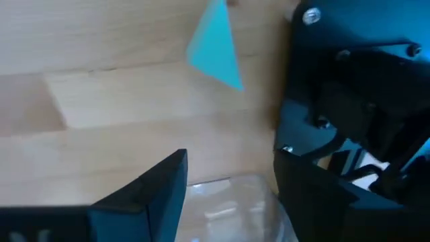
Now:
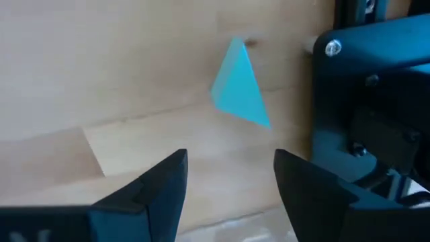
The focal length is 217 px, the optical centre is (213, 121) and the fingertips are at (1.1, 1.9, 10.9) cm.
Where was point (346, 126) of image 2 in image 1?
[314, 98]
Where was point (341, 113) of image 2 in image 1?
[311, 85]
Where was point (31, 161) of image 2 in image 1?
out of view
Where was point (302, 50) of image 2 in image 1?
[281, 16]
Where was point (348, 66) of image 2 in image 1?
[323, 38]
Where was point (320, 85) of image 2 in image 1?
[294, 53]
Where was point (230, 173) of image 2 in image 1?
[201, 138]
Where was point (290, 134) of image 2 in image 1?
[261, 103]
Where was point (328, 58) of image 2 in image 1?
[305, 27]
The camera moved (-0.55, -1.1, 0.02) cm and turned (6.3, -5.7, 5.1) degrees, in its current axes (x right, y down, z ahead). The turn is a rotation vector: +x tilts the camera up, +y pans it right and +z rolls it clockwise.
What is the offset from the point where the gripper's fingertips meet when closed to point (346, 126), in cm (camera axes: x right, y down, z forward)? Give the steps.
Match in image 1: (314, 98)
Lens distortion: small
Without the rotation = (314, 98) rotated by (-6.3, 5.7, -5.1) degrees = (339, 111)
Disparity in y = 111 - 126 = -15 px
Pixels from centre = 111 - 121 = -10 px
Depth = (focal length · move down - pixels from centre · move ahead) / disparity = (217 · (-1.1) - (-10) · 0.02) / (-15) = (-238.7 - (-0.2)) / (-15) = -238.5 / (-15) = 15.9 cm
Right of the camera = (x - centre x) · depth / focal length = (346 - 213) · 15.9 / 217 = 9.7 cm
Down from the camera = (y - centre y) · depth / focal length = (126 - 121) · 15.9 / 217 = 0.4 cm
Offset = (right, down, depth) - fingertips = (9.7, 0.4, 15.9) - (1.1, 1.9, 10.9) = (8.6, -1.5, 5.0) cm
Between the fingers? no
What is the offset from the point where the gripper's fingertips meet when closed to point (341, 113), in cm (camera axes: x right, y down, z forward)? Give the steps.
Match in image 1: (311, 85)
Lens distortion: small
Without the rotation = (311, 85) rotated by (-6.3, 5.7, -5.1) degrees = (334, 98)
Disparity in y = 98 - 113 = -15 px
Pixels from centre = 98 - 121 = -23 px
Depth = (focal length · move down - pixels from centre · move ahead) / disparity = (217 · (-1.1) - (-23) · 0.02) / (-15) = (-238.7 - (-0.46)) / (-15) = -238.24 / (-15) = 15.9 cm
Right of the camera = (x - centre x) · depth / focal length = (341 - 213) · 15.9 / 217 = 9.4 cm
Down from the camera = (y - centre y) · depth / focal length = (113 - 121) · 15.9 / 217 = -0.6 cm
Offset = (right, down, depth) - fingertips = (9.4, -0.6, 15.9) - (1.1, 1.9, 10.9) = (8.3, -2.5, 5.0) cm
Between the fingers? no
